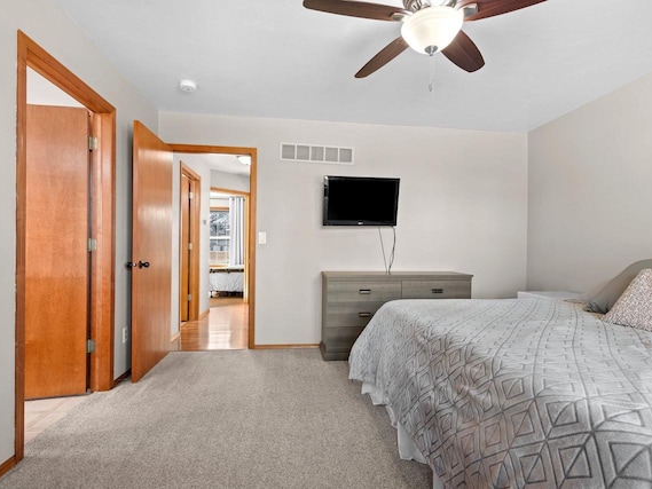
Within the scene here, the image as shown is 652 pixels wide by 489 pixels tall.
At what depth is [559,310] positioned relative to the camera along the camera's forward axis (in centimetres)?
207

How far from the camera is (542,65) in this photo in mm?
2454

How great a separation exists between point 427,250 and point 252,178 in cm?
206

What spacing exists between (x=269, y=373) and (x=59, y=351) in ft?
4.88

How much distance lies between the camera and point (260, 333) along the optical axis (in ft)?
12.0

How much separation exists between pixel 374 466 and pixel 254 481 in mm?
566

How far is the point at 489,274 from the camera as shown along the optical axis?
394cm

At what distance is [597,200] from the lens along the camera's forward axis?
117 inches

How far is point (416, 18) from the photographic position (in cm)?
151

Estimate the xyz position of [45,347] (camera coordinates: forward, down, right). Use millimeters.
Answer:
(2443, 705, -1914)

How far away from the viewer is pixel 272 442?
1897mm

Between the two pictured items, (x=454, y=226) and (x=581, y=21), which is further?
(x=454, y=226)

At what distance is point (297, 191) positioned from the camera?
3697 mm

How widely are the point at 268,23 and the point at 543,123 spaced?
312cm

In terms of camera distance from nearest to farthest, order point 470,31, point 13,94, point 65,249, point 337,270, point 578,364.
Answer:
1. point 578,364
2. point 13,94
3. point 470,31
4. point 65,249
5. point 337,270

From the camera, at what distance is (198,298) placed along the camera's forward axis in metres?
5.04

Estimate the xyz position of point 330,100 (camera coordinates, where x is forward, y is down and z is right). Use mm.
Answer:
(3149, -1311, 48)

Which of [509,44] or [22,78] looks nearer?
[22,78]

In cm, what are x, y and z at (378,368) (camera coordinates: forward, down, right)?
(220, 79, 34)

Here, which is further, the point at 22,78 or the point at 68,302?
the point at 68,302

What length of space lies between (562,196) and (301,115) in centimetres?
275

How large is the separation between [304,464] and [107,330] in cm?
178

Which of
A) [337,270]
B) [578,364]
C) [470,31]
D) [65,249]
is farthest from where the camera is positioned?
[337,270]
